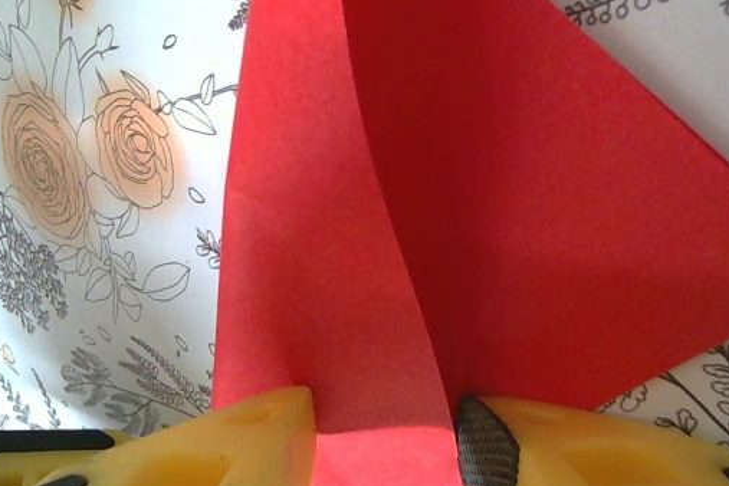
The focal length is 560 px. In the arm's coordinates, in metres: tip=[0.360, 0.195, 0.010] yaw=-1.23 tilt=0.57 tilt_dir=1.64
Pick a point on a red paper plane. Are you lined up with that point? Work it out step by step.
Red paper plane: pixel (508, 167)
Spot straight below the gripper: (403, 409)
Gap right in the picture ≈ 0.018 m
Gap up in the picture ≈ 0.044 m
Picture right, in the arm's axes = (cos(yaw), sin(yaw)) = (cos(-1.23), sin(-1.23)) = (0.334, -0.942)
Picture up, in the arm's axes = (-sin(yaw), cos(yaw)) = (0.942, 0.334)
Move = gap right * picture right + gap up * picture up = 0.018 * (0.334, -0.942) + 0.044 * (0.942, 0.334) = (0.047, -0.002) m
Goal = tip + move = (0.360, 0.195) + (0.047, -0.002) = (0.407, 0.193) m
Distance to move = sqrt(0.047^2 + (-0.002)^2) = 0.047 m
Lined up (within 0.02 m)? 0.047 >= 0.02, so no
